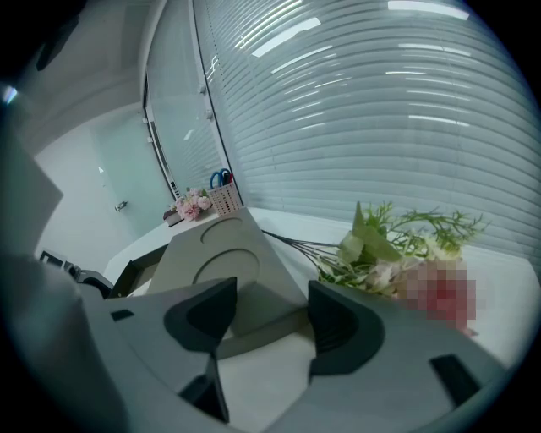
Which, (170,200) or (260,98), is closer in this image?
(260,98)

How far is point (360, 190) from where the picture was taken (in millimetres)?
218

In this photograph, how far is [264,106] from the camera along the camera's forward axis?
0.808ft

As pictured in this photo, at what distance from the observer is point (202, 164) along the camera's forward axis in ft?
1.777

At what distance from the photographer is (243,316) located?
8.4 centimetres

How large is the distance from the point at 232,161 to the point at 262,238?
32.9 centimetres

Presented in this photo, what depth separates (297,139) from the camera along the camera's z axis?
0.810ft

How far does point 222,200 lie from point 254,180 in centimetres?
11.8

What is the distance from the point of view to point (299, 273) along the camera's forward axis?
6.35 inches

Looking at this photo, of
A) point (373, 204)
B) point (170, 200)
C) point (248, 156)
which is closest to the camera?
point (373, 204)

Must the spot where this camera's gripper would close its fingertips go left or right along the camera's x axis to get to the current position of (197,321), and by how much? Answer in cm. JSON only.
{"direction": "left", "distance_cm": 3.1}

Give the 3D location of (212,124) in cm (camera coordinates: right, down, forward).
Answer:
(-18.7, -28.7, 33.1)

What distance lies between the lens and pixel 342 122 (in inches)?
7.02

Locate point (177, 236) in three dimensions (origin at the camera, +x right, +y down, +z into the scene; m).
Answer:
(-0.201, 0.044, 0.232)

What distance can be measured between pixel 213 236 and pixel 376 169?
0.314 m

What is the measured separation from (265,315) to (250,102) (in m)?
0.408

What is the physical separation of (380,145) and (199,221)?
0.531 m

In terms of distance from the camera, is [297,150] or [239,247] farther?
[297,150]

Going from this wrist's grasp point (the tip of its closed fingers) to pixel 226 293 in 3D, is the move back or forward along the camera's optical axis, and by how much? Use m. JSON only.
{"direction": "back", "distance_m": 0.030}

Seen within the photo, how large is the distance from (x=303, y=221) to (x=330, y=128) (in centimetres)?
19.3

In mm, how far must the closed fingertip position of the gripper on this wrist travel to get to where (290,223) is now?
174

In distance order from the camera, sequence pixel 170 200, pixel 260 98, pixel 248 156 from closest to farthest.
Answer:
pixel 260 98
pixel 248 156
pixel 170 200

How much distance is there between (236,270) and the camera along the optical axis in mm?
136

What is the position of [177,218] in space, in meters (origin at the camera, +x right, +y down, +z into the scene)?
(-0.388, 0.012, 0.457)

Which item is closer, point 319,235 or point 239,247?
point 239,247

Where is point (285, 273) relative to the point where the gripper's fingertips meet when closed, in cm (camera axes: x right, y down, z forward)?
(2.0, 0.3, 1.1)

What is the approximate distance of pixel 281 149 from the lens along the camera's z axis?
28.2 centimetres
